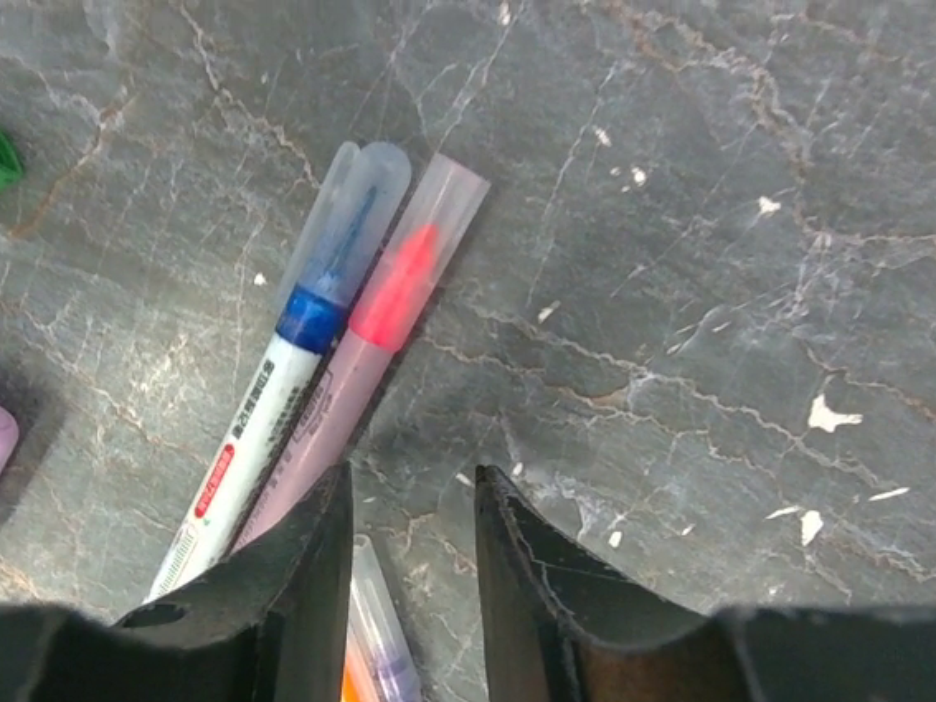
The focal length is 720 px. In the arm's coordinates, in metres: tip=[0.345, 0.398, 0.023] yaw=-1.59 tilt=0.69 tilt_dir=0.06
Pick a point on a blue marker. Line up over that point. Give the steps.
Blue marker: at (370, 174)
Spot straight below the gripper: (418, 464)
Offset right in the image ≈ -0.009 m
Offset up in the image ≈ 0.062 m
Image right, in the arm's axes = (cos(yaw), sin(yaw)) = (cos(-1.59), sin(-1.59)) = (-0.019, -1.000)
Image up, in the arm's axes = (-sin(yaw), cos(yaw)) = (1.000, -0.019)
Move = offset right × image right + offset up × image up = -0.009 × (-0.019, -1.000) + 0.062 × (1.000, -0.019) = (0.062, 0.008) m
Target = tip + move = (0.345, 0.398) + (0.062, 0.008) = (0.407, 0.406) m
Distance to move = √(0.062² + 0.008²) = 0.063 m
Lined up before the move (within 0.02 m)? 0.063 ≥ 0.02, so no
